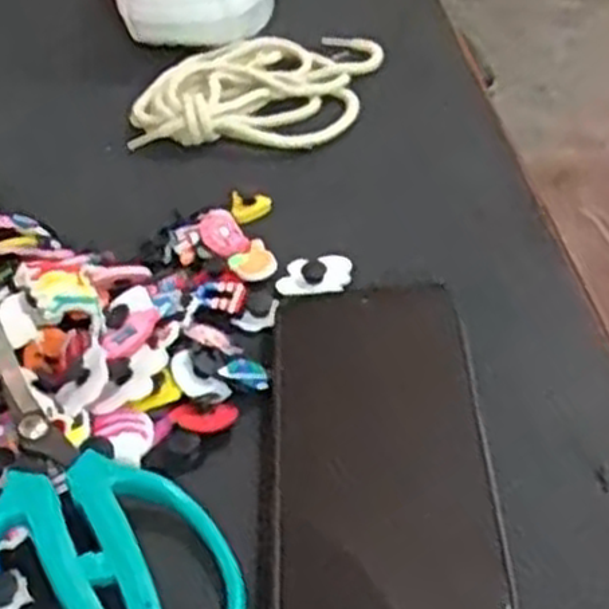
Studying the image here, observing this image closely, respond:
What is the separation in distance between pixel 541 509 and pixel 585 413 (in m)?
0.053

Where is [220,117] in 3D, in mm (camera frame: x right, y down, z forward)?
(-46, -101, 529)

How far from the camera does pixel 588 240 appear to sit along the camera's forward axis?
5.316 ft

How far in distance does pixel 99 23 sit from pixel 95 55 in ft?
0.068

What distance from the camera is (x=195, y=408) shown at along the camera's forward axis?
0.369 m

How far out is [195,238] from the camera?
450mm

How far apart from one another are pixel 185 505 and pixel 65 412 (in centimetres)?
6.4

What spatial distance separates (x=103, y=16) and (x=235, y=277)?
0.969 feet

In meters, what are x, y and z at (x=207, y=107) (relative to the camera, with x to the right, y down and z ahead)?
(-0.053, -0.106, 0.525)

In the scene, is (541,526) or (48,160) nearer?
(541,526)

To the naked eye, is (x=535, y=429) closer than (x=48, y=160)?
Yes

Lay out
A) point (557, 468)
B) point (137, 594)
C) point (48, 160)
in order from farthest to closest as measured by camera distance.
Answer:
1. point (48, 160)
2. point (557, 468)
3. point (137, 594)

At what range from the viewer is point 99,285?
0.410 meters

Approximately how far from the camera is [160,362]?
37.1 centimetres

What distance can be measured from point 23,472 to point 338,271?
0.168m

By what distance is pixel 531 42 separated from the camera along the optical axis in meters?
2.209

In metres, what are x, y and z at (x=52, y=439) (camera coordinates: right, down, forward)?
(-0.091, 0.049, 0.347)

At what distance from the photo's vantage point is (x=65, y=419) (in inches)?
13.96

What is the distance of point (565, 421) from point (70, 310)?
0.663 feet

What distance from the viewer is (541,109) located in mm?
2003

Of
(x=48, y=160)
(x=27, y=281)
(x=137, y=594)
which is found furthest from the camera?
(x=48, y=160)

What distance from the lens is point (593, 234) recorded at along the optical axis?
1641 millimetres
